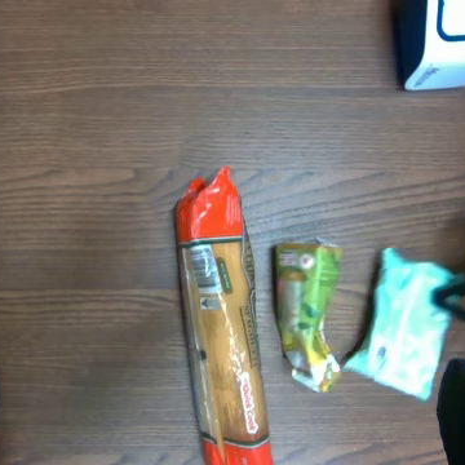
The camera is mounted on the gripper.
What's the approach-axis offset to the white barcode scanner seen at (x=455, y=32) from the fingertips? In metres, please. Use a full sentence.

Only counting the approach direction, the white barcode scanner seen at (x=455, y=32) is forward of the fingertip plane by 0.369 metres.

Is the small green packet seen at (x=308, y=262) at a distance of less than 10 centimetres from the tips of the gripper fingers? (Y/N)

N

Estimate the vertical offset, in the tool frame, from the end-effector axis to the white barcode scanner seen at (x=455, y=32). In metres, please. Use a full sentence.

The gripper's vertical error to the white barcode scanner seen at (x=455, y=32), expressed in its own frame, is 0.070 metres up.

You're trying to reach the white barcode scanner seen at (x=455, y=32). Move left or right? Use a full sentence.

In the photo, the white barcode scanner seen at (x=455, y=32) is found to the right of the gripper.

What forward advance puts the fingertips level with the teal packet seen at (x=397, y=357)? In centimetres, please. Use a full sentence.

Depth-wise, along the approach, the teal packet seen at (x=397, y=357) lies in front of the fingers by 24.7 centimetres.

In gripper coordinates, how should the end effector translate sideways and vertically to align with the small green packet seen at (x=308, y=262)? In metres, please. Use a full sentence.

Aligning the claw with the small green packet seen at (x=308, y=262) in gripper coordinates takes 0.085 metres to the right and 0.117 metres down.

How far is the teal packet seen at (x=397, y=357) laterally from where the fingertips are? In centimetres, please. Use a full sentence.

Lining my fingers up with the teal packet seen at (x=397, y=357) takes a sideways move of 18.2 centimetres to the right.

